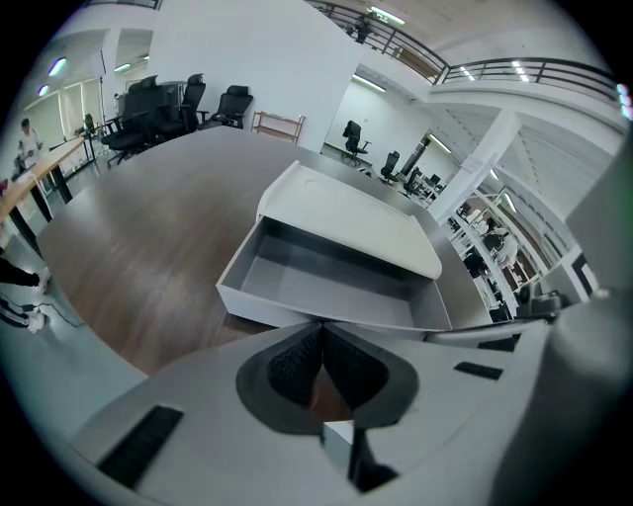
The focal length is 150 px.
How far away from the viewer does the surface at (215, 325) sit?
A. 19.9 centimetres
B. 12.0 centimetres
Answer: B
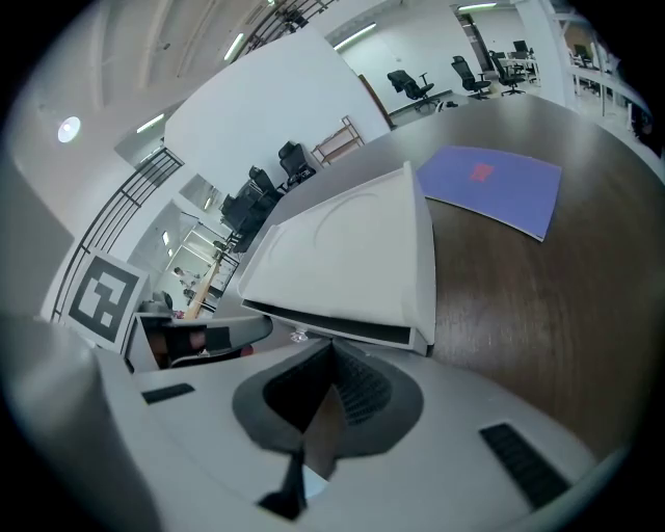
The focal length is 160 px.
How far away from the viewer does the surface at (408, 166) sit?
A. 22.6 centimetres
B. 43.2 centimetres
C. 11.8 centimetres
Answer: C
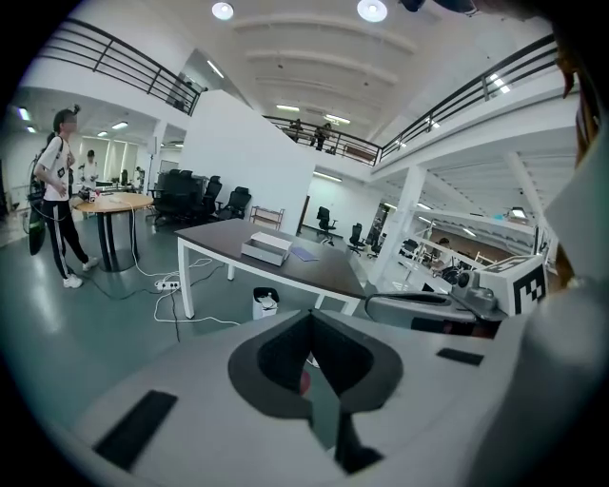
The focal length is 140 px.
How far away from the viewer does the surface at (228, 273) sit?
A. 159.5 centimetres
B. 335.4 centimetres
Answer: A
